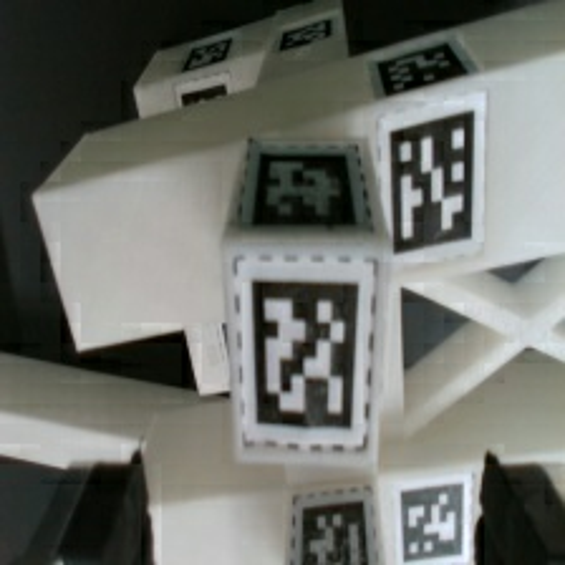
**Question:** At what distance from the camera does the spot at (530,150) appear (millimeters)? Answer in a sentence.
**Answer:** It's about 99 millimeters away.

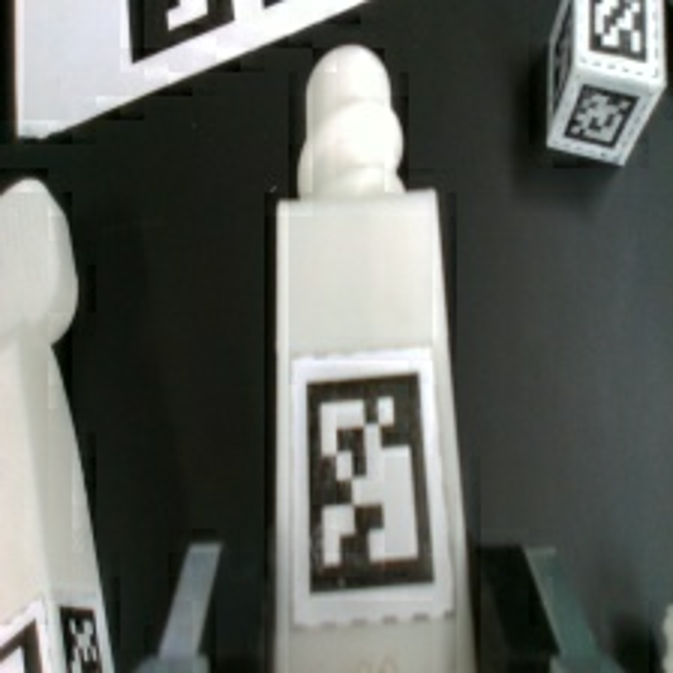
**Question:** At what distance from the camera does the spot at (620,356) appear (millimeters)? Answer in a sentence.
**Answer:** It's about 175 millimeters away.

